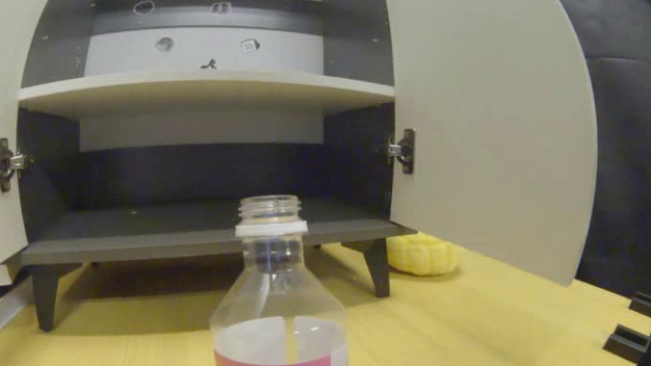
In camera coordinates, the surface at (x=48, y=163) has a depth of 11.9 inches.
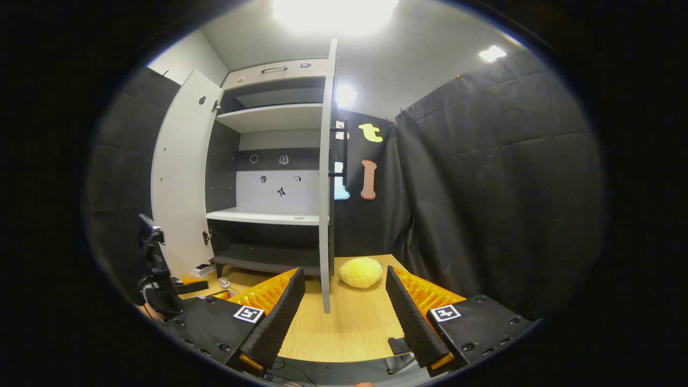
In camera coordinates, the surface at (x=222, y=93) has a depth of 19.1 inches.
